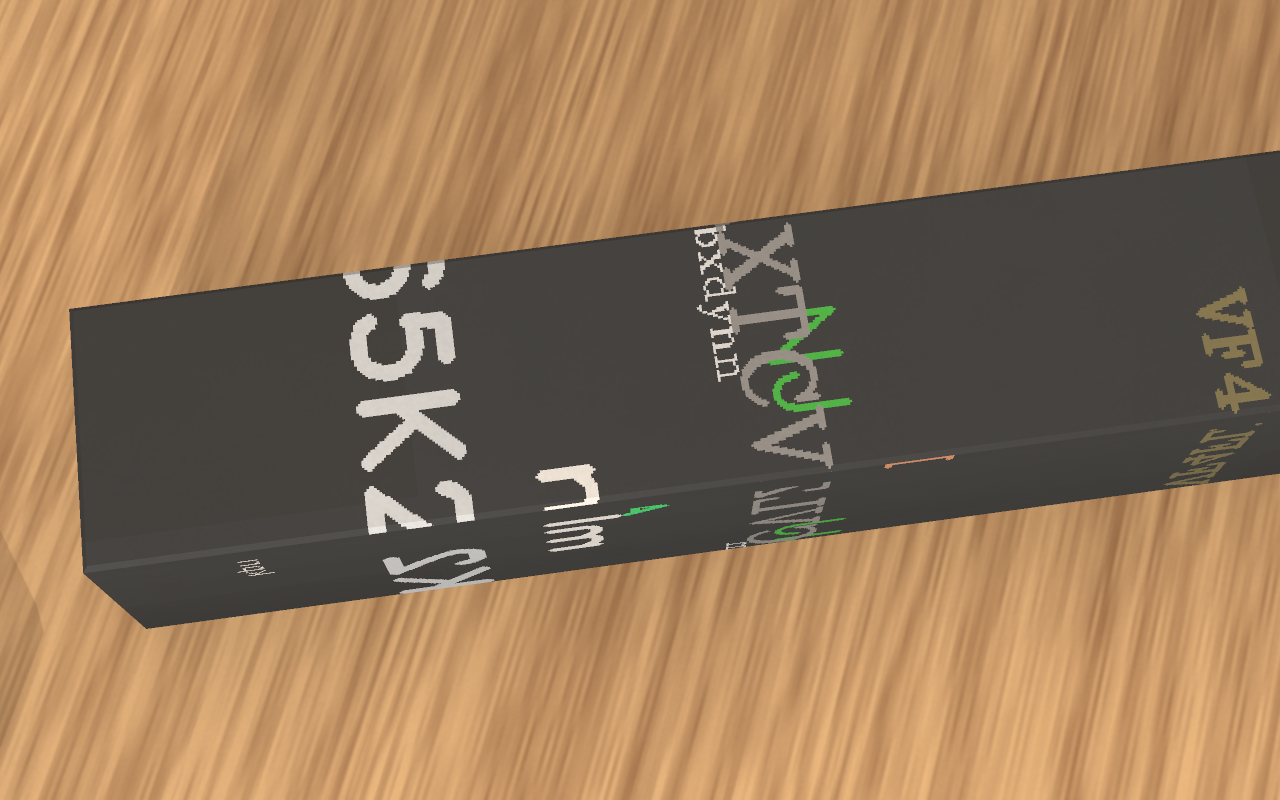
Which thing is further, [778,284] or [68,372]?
[68,372]

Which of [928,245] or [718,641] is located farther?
[718,641]

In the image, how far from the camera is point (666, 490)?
301 millimetres

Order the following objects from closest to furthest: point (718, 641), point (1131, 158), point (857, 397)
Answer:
point (857, 397) < point (718, 641) < point (1131, 158)

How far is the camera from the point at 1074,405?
0.30 metres

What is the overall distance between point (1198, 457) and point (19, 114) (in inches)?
8.44

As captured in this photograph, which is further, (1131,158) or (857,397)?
(1131,158)

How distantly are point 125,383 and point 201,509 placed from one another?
0.02m

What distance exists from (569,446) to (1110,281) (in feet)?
0.28

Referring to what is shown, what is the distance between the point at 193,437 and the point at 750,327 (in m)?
0.09

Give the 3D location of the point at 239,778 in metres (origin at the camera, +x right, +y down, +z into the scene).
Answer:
(-0.065, 0.061, 0.328)

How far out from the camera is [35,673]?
334 millimetres

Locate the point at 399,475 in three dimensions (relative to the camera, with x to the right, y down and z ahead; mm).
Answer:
(-36, 11, 302)

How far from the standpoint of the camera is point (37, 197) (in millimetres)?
361

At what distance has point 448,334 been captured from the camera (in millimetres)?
309

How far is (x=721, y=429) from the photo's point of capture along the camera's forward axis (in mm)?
304

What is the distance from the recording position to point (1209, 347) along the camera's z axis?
12.11 inches

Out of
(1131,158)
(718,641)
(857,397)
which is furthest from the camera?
(1131,158)

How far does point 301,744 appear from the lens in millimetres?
330

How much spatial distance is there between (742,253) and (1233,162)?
78mm

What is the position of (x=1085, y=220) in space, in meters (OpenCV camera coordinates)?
(0.069, -0.028, 0.314)

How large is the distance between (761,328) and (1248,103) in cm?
11.5

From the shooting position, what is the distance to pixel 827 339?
30.8cm
